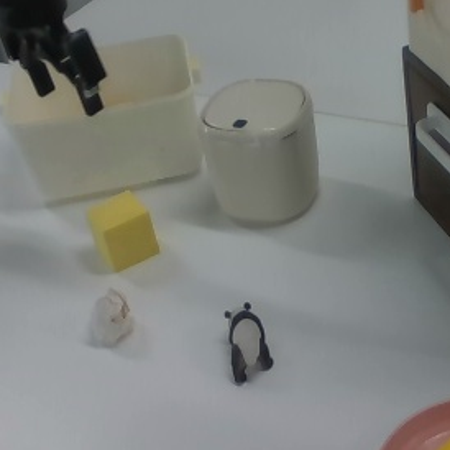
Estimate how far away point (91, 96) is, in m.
1.092
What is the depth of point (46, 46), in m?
1.072
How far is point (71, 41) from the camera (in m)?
1.039
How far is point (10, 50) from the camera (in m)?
1.141
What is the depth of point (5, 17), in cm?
104.1
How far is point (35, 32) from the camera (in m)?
1.073
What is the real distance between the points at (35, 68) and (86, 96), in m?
0.098
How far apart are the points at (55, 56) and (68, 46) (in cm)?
4.1
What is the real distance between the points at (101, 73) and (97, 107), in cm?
4.9
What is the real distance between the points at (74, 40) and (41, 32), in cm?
4.6
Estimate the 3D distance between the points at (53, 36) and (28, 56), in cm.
7.6
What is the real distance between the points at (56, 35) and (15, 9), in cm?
5.1
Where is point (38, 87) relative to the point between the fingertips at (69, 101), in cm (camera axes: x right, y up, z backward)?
-4.0, 1.6, -1.5
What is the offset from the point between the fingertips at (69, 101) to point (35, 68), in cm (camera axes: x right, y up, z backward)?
-4.1, 3.8, -0.5
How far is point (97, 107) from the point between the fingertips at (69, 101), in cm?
5.6
